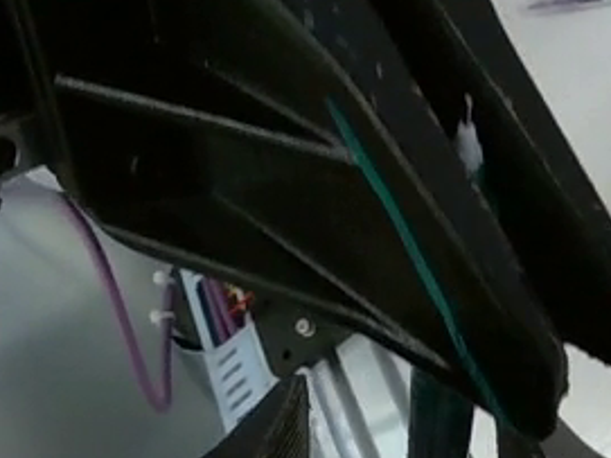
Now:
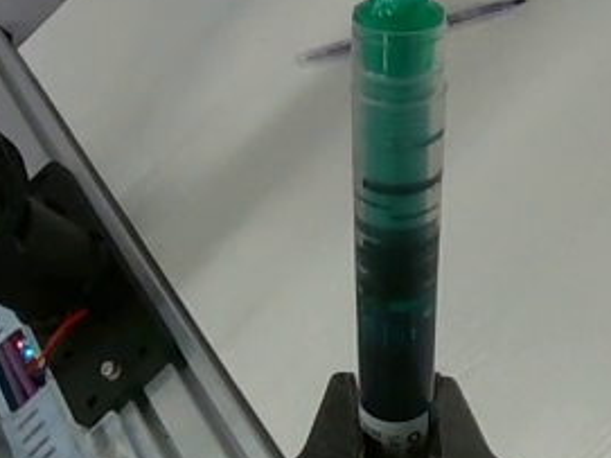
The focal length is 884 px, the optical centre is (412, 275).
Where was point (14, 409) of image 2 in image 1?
[216, 345]
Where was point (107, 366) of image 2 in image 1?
[302, 324]
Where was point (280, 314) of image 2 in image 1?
hidden
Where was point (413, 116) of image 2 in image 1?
moved
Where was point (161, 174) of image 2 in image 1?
hidden
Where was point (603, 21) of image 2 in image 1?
out of view
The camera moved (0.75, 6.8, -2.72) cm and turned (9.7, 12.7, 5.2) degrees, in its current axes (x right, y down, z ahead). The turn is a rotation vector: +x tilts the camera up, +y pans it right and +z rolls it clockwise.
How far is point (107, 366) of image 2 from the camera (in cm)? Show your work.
Match in image 1: (302, 324)
Lens distortion: small
With the camera's turn undone = (302, 324) rotated by (-9.7, -12.7, -5.2) degrees = (101, 505)
Parallax in y = 505 - 366 = 139 px
Pixels from centre = 505 - 275 = 230 px
Depth = (focal length * move down - pixels from centre * move ahead) / parallax = (884 * 6.8 - 230 * (-2.72)) / 139 = (6011.2 - (-625.6)) / 139 = 6636.8 / 139 = 47.7 cm
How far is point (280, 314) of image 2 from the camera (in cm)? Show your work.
Match in image 1: hidden, so can't triangulate
Depth: about 46.8 cm
